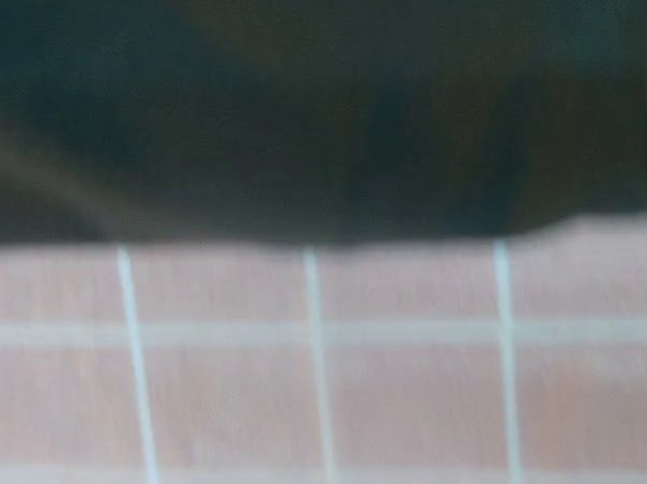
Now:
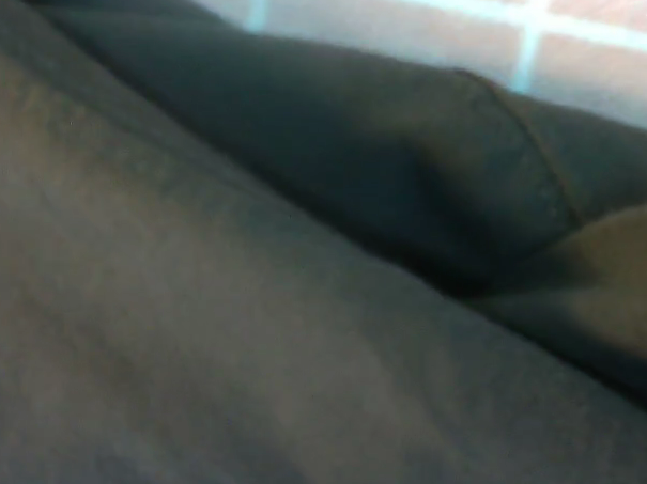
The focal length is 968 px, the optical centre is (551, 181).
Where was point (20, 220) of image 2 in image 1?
out of view
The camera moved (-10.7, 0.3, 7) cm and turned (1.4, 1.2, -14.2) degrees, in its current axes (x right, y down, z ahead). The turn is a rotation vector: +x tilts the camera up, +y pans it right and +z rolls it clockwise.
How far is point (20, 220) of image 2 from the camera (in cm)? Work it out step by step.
In image 1: out of view, so can't triangulate
Depth by eye ≈ 16.4 cm
